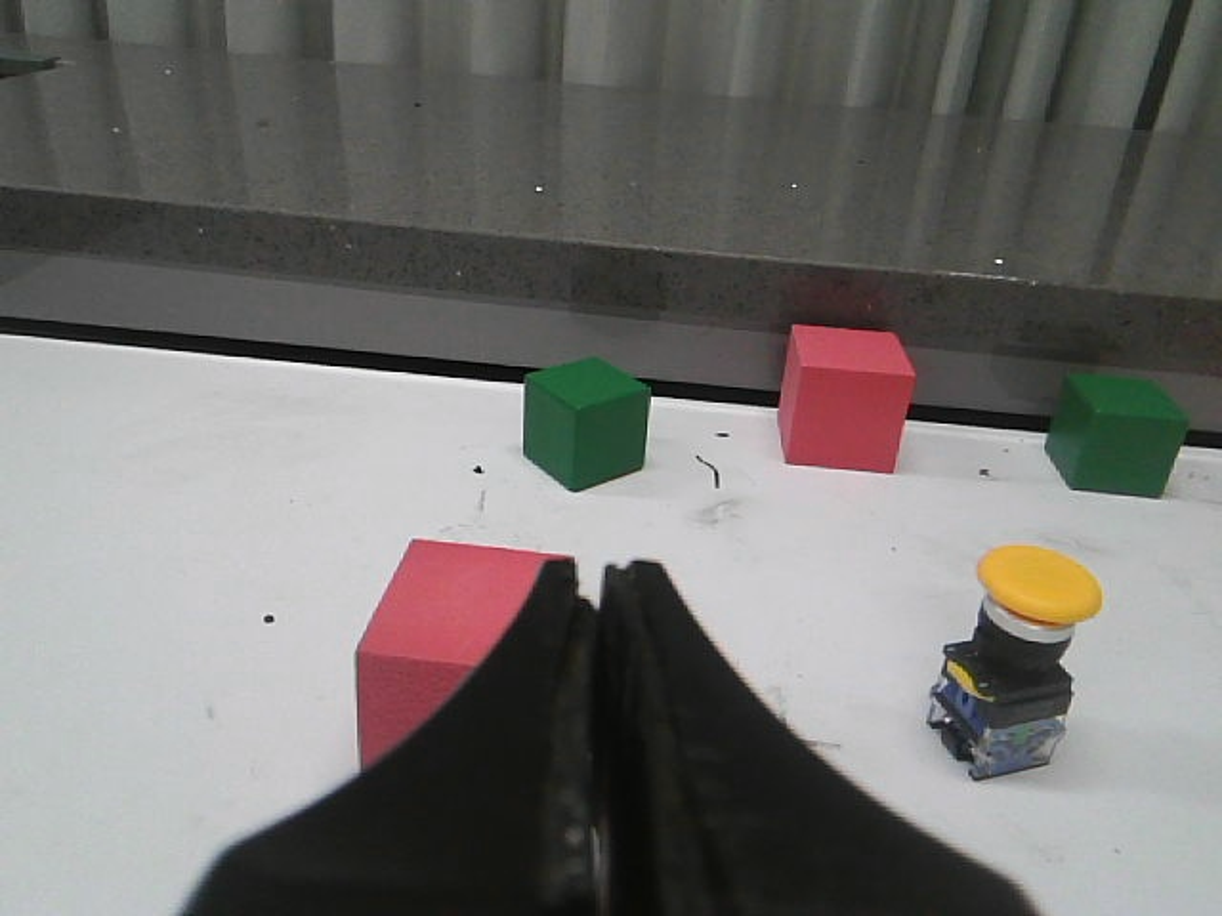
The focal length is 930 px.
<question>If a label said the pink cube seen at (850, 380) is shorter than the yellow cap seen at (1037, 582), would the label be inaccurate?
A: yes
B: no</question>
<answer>A</answer>
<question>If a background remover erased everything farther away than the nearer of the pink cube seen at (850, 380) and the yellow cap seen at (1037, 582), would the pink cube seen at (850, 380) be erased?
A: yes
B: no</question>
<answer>A</answer>
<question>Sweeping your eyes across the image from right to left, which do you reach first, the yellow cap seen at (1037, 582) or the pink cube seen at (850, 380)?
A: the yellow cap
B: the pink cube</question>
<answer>A</answer>
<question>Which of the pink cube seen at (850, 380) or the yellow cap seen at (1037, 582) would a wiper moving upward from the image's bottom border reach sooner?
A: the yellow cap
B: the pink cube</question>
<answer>A</answer>
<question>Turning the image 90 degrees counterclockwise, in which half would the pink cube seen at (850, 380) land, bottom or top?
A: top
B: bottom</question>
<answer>A</answer>
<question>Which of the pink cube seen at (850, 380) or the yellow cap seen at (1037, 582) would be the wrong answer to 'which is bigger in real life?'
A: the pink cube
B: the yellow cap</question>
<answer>B</answer>
